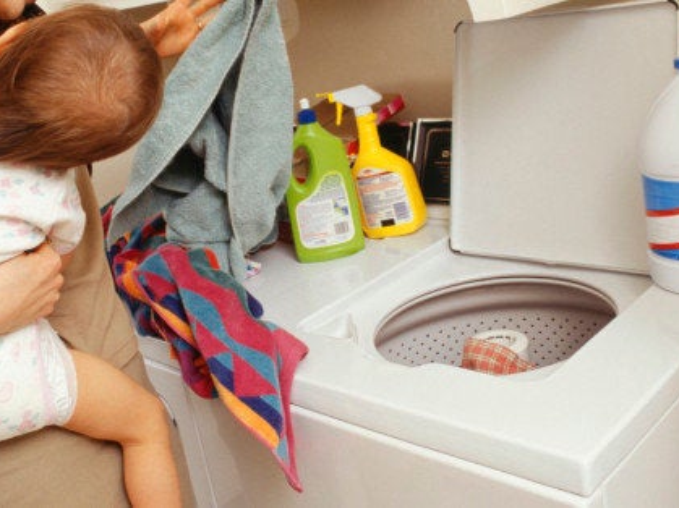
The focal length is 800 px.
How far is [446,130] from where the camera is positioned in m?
2.11

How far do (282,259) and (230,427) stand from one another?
537 mm

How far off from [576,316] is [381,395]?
0.70 m

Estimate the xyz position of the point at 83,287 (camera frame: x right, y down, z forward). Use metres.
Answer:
(-0.48, 0.06, 1.49)

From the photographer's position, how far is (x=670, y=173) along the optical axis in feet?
4.60

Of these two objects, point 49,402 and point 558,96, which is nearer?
point 49,402

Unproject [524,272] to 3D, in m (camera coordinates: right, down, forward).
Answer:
(0.41, 0.04, 1.81)

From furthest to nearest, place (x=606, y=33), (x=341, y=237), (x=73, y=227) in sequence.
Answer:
(x=341, y=237), (x=606, y=33), (x=73, y=227)

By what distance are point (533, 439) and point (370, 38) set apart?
1.57m

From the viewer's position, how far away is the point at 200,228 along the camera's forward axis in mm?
1826

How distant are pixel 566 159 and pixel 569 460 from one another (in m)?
0.84

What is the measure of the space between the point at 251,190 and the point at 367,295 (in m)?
0.35

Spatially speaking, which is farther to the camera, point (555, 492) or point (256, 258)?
point (256, 258)

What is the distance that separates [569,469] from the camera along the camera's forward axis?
1069 millimetres

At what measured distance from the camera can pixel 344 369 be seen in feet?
4.65

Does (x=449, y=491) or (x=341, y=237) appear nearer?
(x=449, y=491)

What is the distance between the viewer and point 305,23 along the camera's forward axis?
8.32 ft

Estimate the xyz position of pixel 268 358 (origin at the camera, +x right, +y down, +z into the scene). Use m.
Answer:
(-0.13, 0.19, 1.43)

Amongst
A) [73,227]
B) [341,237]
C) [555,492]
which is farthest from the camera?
[341,237]

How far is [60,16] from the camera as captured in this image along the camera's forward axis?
4.08 feet

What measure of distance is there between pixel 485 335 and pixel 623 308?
371 millimetres

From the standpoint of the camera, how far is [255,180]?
1773mm

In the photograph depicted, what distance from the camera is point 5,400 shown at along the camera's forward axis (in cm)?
123
